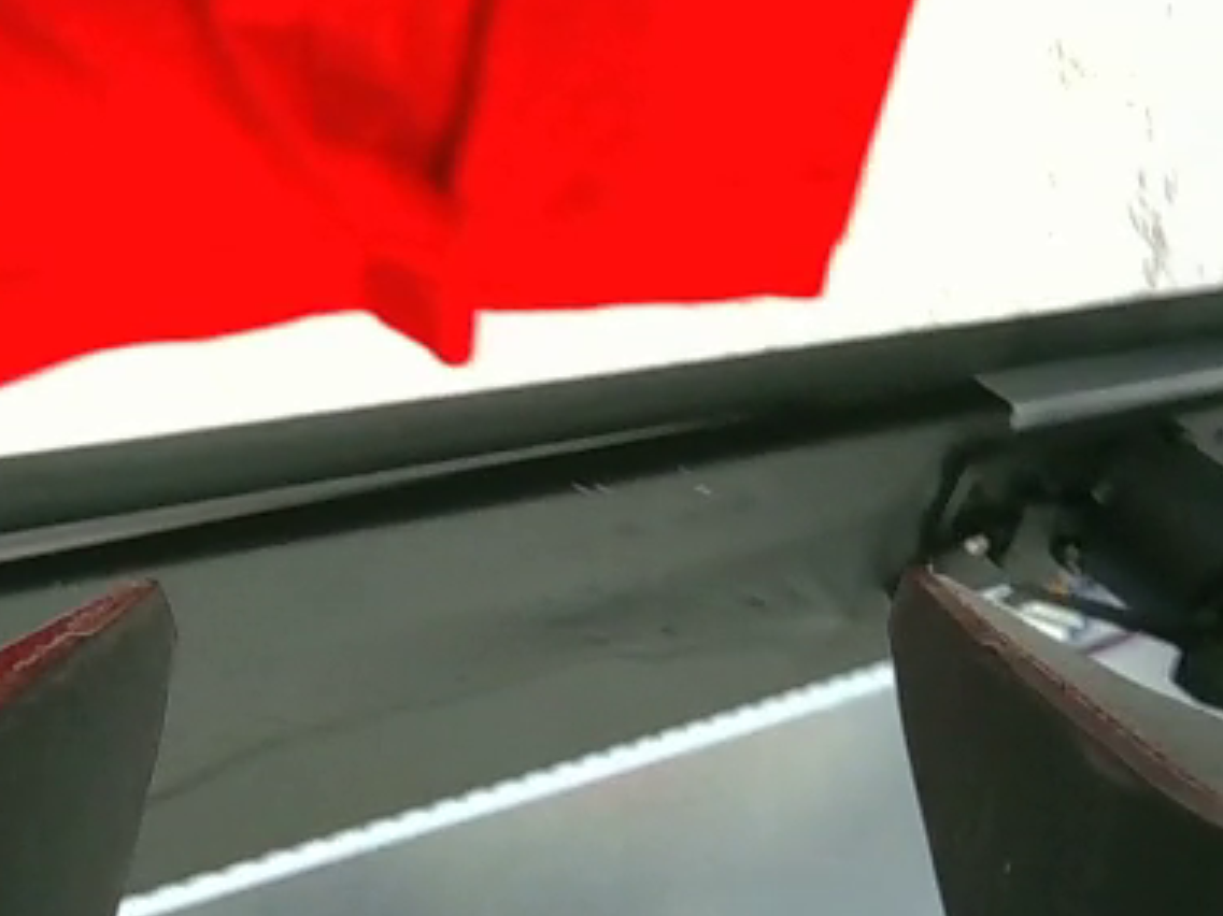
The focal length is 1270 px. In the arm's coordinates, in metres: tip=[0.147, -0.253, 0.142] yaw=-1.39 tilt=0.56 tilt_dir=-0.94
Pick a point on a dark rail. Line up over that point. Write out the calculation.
Dark rail: at (459, 549)
Spot straight below the gripper: (195, 206)
Error right in the image ≈ 0.055 m
Error up in the image ≈ -0.118 m
Image right, in the arm's axes = (cos(yaw), sin(yaw)) = (cos(-1.39), sin(-1.39)) = (0.180, -0.984)
Image up, in the arm's axes = (-sin(yaw), cos(yaw)) = (0.984, 0.180)
Move = error right * image right + error up * image up = 0.055 * (0.180, -0.984) + (-0.118) * (0.984, 0.180) = (-0.106, -0.075) m
Target = tip + move = (0.147, -0.253) + (-0.106, -0.075) = (0.041, -0.328) m
Distance to move = sqrt((-0.106)^2 + (-0.075)^2) = 0.130 m
Lined up to begin with (within 0.02 m)? 0.130 >= 0.02, so no
